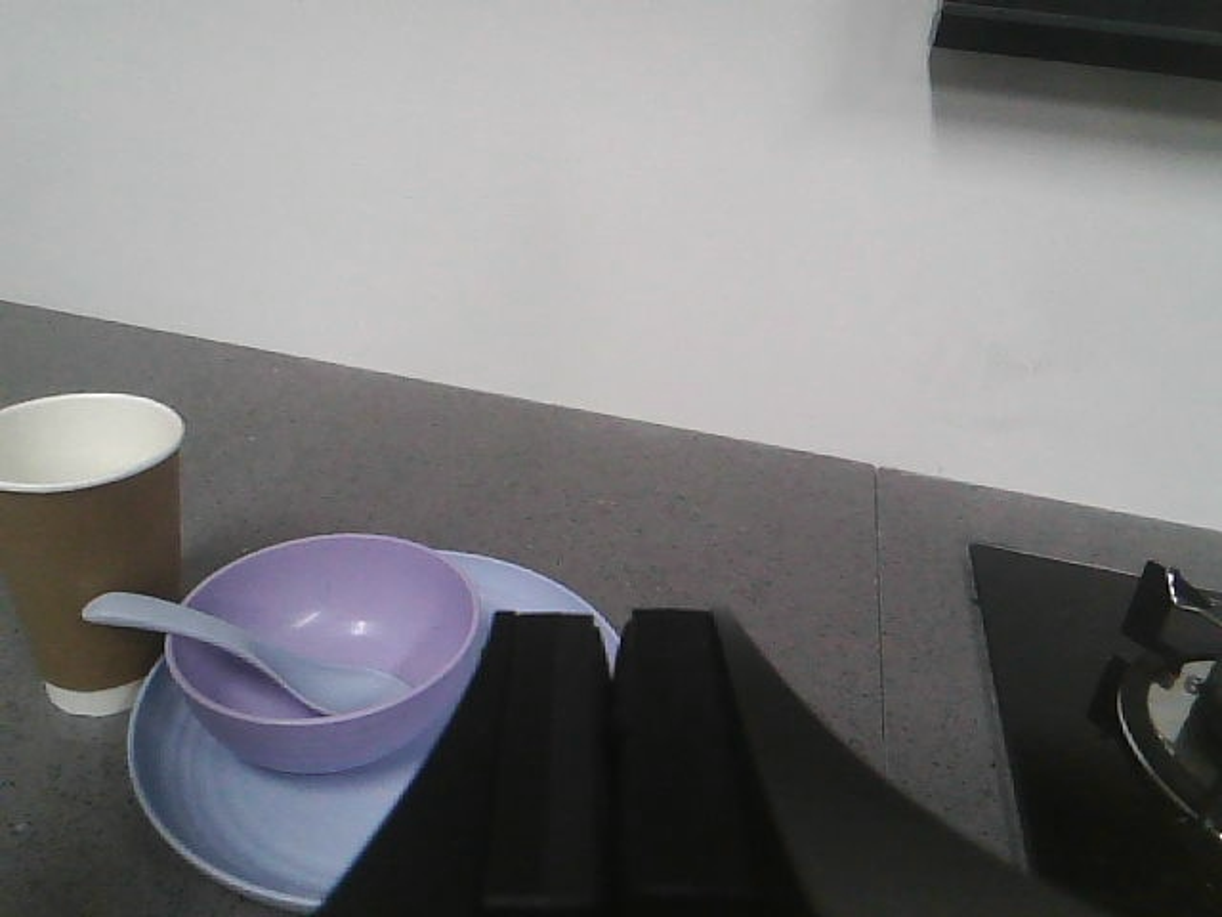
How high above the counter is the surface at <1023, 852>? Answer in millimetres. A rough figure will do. ~0 millimeters
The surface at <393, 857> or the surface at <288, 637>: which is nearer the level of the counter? the surface at <288, 637>
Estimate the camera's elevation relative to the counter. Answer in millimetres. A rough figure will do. ~335 millimeters
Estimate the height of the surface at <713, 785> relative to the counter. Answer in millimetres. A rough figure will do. ~272 millimeters
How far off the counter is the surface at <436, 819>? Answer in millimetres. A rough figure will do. ~271 millimeters
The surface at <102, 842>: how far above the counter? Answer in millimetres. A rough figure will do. ~0 millimeters
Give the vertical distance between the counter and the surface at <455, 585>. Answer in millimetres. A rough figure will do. ~57 millimeters
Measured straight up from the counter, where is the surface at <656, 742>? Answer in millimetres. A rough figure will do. ~271 millimeters
